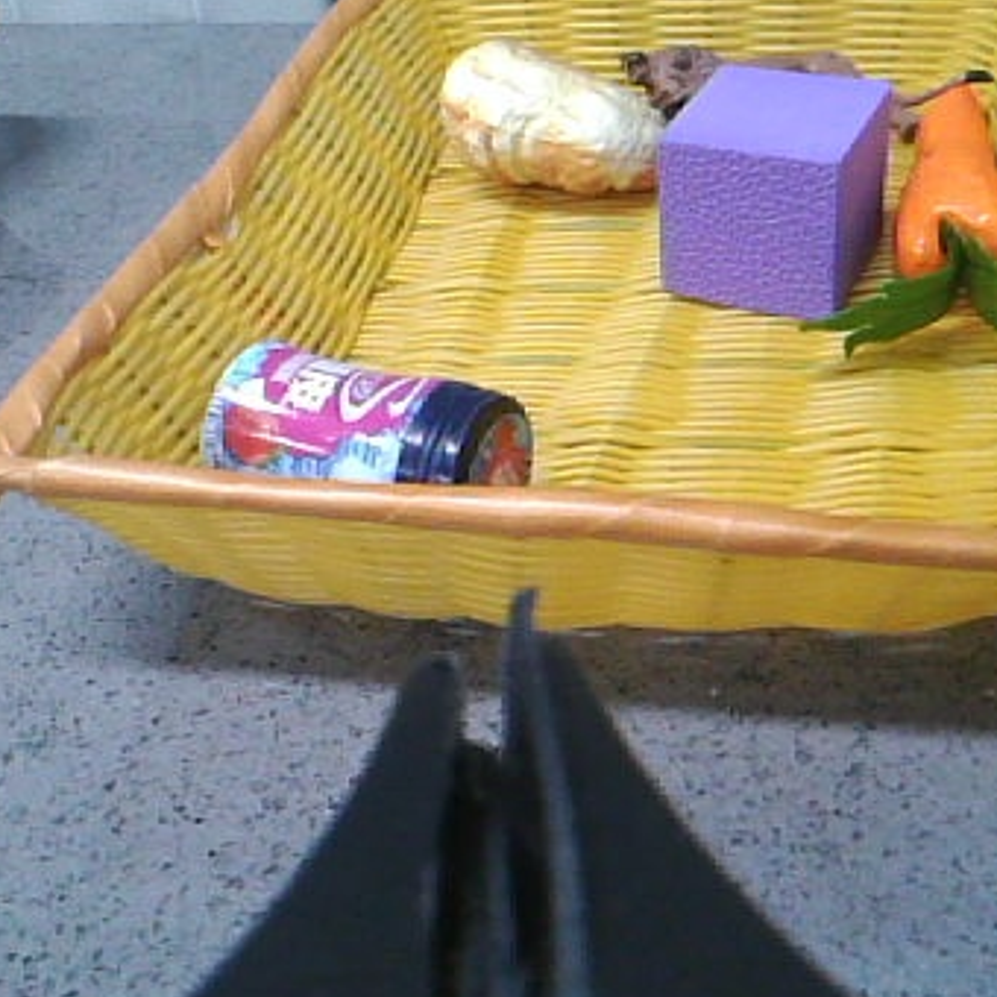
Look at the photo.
If the small can at x=306, y=414 had been mistakenly moved to exactly where the purple block at x=775, y=159 is, which way would it need to go back in the image, right or left?
Answer: left
Which image direction, right or left, takes a centred tool toward the small can at x=306, y=414?
Answer: left
